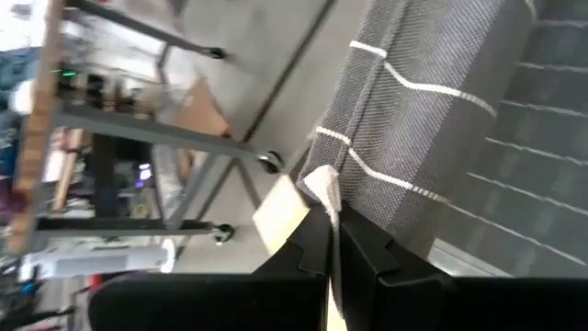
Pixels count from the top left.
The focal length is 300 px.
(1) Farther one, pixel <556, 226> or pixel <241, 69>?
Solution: pixel <241, 69>
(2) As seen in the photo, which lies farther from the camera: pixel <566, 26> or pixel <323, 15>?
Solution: pixel <323, 15>
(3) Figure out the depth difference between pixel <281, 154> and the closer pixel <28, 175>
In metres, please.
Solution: 0.78 meters
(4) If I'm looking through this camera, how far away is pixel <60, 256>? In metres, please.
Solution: 2.15 meters
